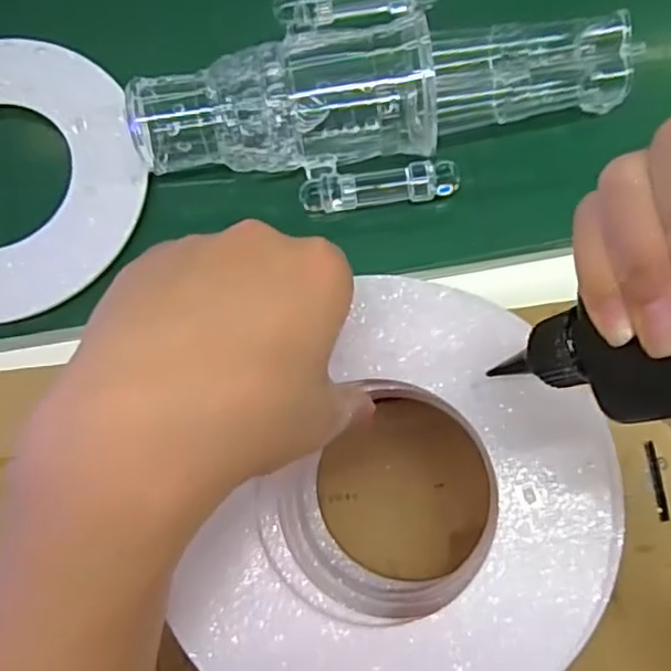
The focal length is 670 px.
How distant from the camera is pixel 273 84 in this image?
1.281ft

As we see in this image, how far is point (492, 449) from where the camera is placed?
11.16 inches

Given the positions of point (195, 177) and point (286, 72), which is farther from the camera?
point (195, 177)

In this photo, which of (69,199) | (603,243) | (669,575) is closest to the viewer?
(603,243)

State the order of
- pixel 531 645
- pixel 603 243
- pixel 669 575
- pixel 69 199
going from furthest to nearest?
1. pixel 69 199
2. pixel 669 575
3. pixel 531 645
4. pixel 603 243

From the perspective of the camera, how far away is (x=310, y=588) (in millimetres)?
275

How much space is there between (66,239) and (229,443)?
27.8 cm

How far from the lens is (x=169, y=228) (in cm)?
44.0

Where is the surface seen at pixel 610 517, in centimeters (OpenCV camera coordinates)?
(11.6, 7.7, 27.6)

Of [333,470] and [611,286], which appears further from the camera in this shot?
[333,470]

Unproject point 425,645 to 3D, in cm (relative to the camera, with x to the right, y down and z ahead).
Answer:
(3.6, 12.5, 26.1)

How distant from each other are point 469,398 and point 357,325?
0.192ft

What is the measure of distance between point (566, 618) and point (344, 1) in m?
0.362

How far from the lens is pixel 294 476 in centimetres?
33.8

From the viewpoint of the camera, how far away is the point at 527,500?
27.6 cm

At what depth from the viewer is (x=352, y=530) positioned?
364 mm

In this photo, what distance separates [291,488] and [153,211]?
0.693 feet

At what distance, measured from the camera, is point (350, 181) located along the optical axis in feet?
1.387

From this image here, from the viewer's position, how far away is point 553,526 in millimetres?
273

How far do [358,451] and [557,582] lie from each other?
0.140m

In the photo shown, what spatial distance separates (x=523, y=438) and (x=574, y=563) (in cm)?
5.5

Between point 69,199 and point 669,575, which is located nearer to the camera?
point 669,575

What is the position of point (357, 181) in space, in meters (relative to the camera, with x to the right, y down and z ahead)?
(0.014, -0.094, 0.423)
